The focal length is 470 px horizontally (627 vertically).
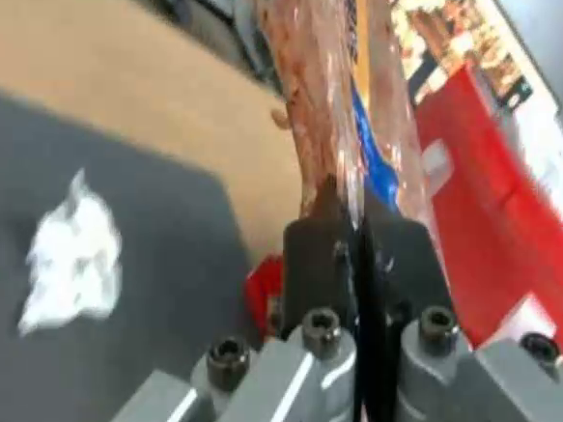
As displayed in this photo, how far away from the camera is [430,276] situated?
109mm

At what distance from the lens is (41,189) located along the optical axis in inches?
16.01

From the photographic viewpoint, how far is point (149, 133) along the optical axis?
563 millimetres

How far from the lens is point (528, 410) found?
0.233 feet

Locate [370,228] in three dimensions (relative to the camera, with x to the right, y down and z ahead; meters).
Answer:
(0.023, 0.003, 0.122)

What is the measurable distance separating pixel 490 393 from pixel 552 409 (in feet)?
0.033

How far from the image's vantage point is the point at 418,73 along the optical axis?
1.529 metres

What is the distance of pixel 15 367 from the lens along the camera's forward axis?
312 millimetres

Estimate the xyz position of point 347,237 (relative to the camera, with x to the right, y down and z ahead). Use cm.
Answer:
(1.7, 0.5, 11.8)

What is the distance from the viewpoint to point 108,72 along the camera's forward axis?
1.869 feet

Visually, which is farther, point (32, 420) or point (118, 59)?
point (118, 59)

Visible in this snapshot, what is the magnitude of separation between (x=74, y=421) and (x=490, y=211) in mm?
291

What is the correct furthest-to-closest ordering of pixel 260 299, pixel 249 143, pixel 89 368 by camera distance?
1. pixel 249 143
2. pixel 260 299
3. pixel 89 368

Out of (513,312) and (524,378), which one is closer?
(524,378)

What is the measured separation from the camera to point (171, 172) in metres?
0.552

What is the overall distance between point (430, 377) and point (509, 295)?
0.752ft

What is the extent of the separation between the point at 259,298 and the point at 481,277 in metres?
0.265

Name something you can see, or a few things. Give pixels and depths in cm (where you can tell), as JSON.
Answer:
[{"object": "packaged meat", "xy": [345, 56]}, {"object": "crumpled white tissue", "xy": [70, 266], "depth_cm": 35.1}]
